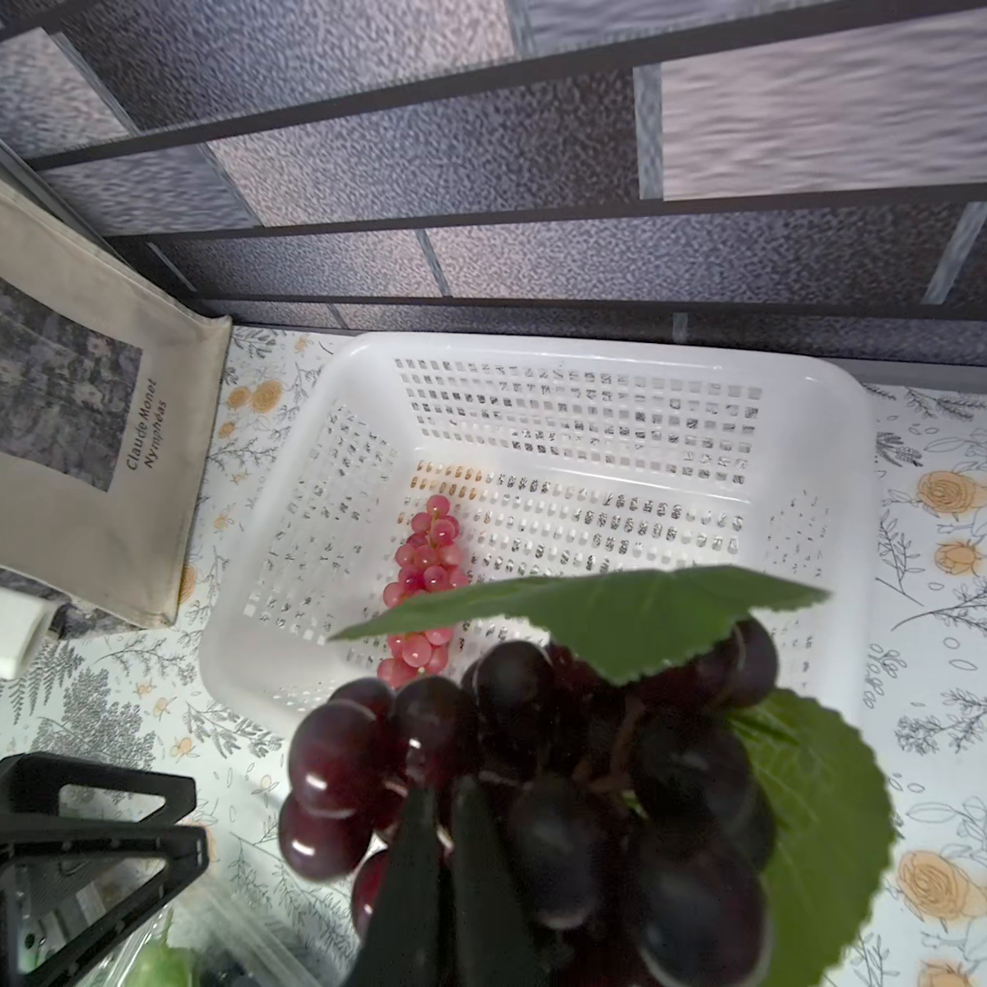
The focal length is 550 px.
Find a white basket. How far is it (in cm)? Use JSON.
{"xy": [602, 457], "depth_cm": 40.5}
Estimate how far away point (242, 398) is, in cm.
61.3
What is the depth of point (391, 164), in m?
0.418
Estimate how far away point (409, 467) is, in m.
0.486
